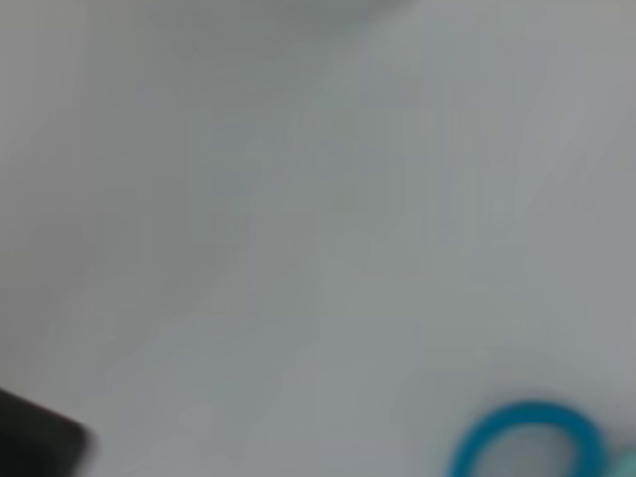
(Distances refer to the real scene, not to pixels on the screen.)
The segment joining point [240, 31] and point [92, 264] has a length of 6.0 cm.
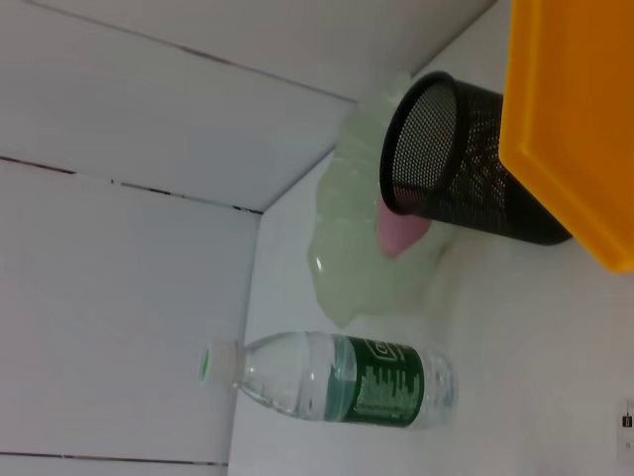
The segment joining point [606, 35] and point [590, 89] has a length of 2.7 cm.
